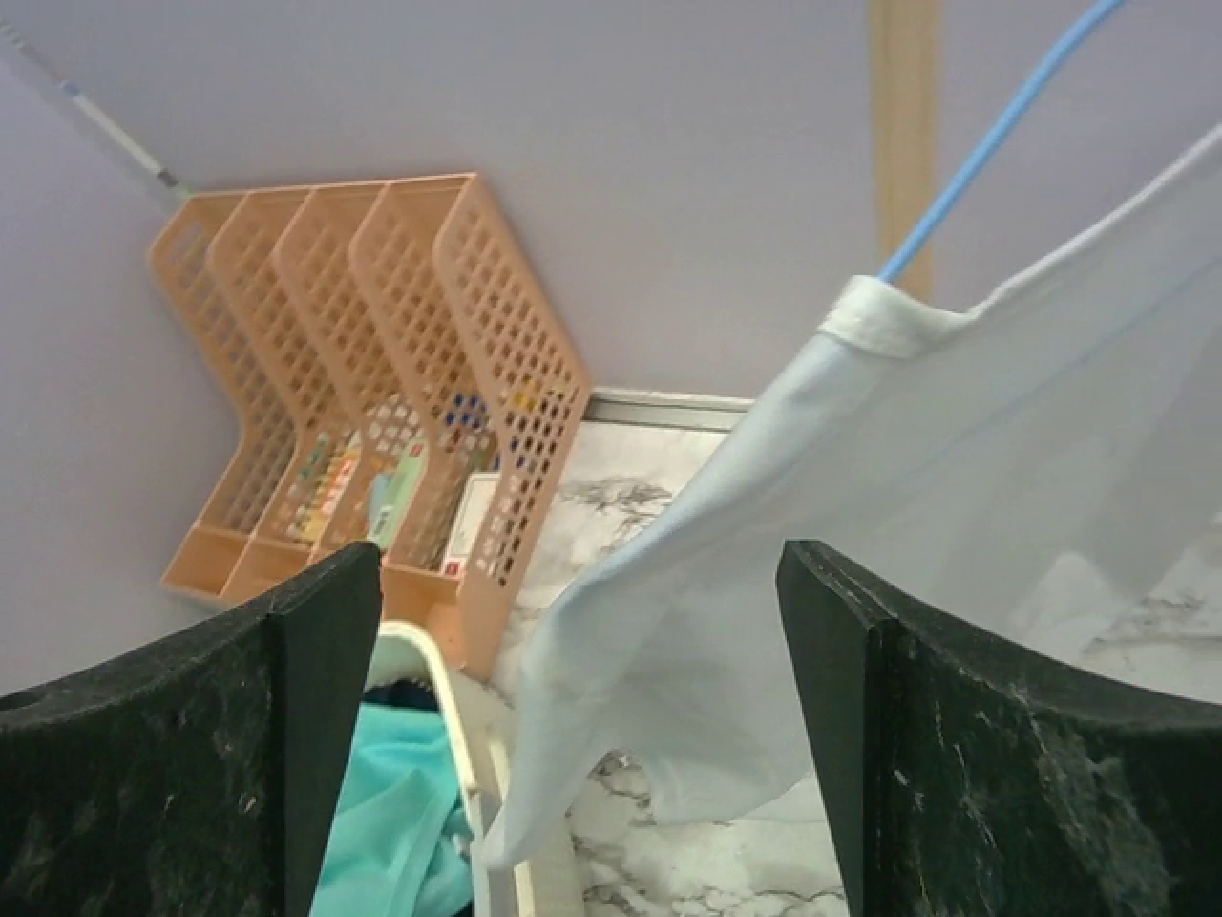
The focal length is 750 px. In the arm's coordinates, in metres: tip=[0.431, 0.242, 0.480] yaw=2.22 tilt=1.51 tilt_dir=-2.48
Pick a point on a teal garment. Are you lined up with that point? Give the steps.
Teal garment: at (392, 860)
Spot straight below the gripper: (746, 776)
Offset right in the picture ~ -0.222 m
Offset up in the picture ~ -0.005 m
Picture right, in the arm's axes = (cos(yaw), sin(yaw)) = (cos(2.22), sin(2.22)) = (-0.605, 0.797)
Picture up, in the arm's axes = (-sin(yaw), cos(yaw)) = (-0.797, -0.605)
Move = offset right * picture right + offset up * picture up = -0.222 * (-0.605, 0.797) + (-0.005) * (-0.797, -0.605) = (0.138, -0.174) m
Goal = tip + move = (0.431, 0.242) + (0.138, -0.174) = (0.569, 0.068) m
Length of the move = sqrt(0.138**2 + (-0.174)**2) = 0.222 m
Lined up (within 0.02 m)? 0.222 >= 0.02, so no
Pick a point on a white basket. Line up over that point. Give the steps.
White basket: at (541, 887)
Spot straight below the gripper: (746, 776)
Offset right in the picture ~ -0.152 m
Offset up in the picture ~ -0.017 m
Picture right, in the arm's axes = (cos(yaw), sin(yaw)) = (cos(2.22), sin(2.22)) = (-0.605, 0.797)
Picture up, in the arm's axes = (-sin(yaw), cos(yaw)) = (-0.797, -0.605)
Move = offset right * picture right + offset up * picture up = -0.152 * (-0.605, 0.797) + (-0.017) * (-0.797, -0.605) = (0.106, -0.111) m
Goal = tip + move = (0.431, 0.242) + (0.106, -0.111) = (0.537, 0.131) m
Length of the move = sqrt(0.106**2 + (-0.111)**2) = 0.153 m
Lined up before the move (within 0.02 m)? 0.153 >= 0.02, so no
